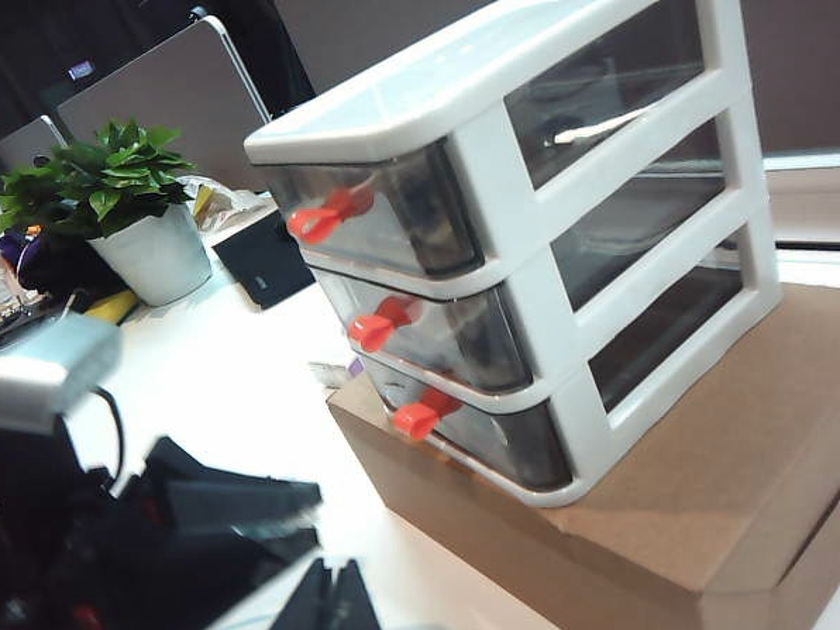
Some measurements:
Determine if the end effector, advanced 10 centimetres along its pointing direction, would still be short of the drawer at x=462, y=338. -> yes
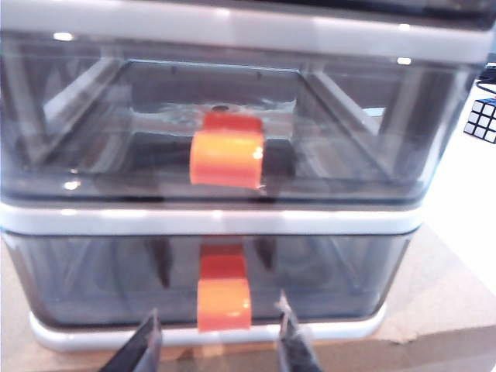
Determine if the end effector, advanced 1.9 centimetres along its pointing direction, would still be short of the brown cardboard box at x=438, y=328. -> yes
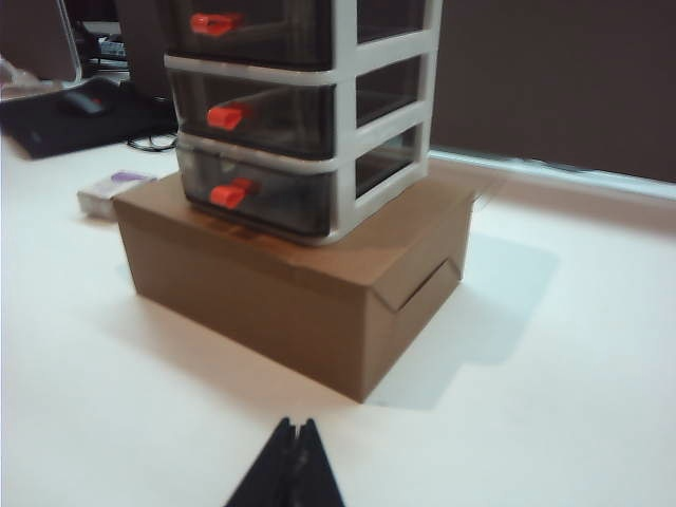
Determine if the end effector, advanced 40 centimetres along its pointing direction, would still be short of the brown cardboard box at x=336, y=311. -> no
